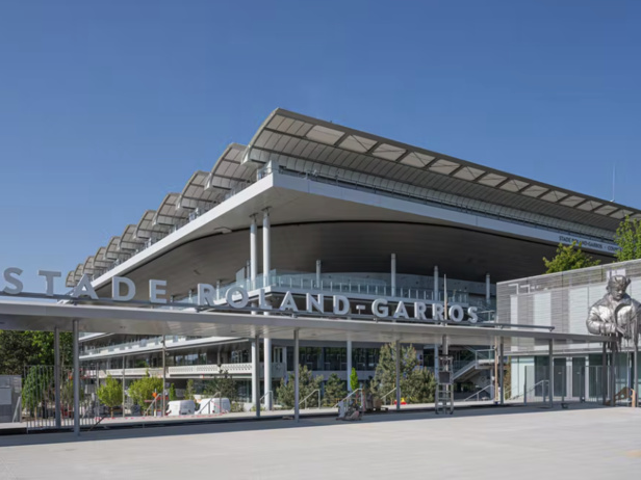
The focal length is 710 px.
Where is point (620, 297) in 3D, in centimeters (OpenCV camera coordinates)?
(1581, 304, 3702)

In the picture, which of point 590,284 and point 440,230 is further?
point 440,230

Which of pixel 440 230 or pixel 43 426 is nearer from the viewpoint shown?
pixel 43 426

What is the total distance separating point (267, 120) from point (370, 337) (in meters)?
20.4

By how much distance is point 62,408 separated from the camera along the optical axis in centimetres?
3389

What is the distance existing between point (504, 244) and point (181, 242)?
32977 mm

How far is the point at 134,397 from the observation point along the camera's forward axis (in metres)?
69.8

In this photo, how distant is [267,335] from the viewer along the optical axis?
3365cm

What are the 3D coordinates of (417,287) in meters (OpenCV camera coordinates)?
(9.68, 4.71, 70.31)

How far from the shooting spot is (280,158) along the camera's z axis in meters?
54.0

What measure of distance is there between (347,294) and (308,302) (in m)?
24.3

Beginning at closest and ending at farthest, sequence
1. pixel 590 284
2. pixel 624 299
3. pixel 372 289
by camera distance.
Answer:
pixel 624 299 → pixel 590 284 → pixel 372 289

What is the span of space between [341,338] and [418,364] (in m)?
22.9

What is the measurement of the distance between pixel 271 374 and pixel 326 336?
31.5 metres

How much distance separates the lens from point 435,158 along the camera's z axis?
56.6 m

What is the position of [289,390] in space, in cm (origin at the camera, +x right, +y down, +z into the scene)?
(-212, 1040, 4909)

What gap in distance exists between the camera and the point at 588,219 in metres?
75.2

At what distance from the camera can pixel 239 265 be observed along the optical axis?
256ft

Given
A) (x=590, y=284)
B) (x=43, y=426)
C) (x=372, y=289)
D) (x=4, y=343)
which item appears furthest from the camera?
(x=4, y=343)

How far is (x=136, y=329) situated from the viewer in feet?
94.7

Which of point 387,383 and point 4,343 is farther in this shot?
point 4,343

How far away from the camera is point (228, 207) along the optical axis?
193ft

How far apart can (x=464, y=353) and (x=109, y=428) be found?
5581 cm
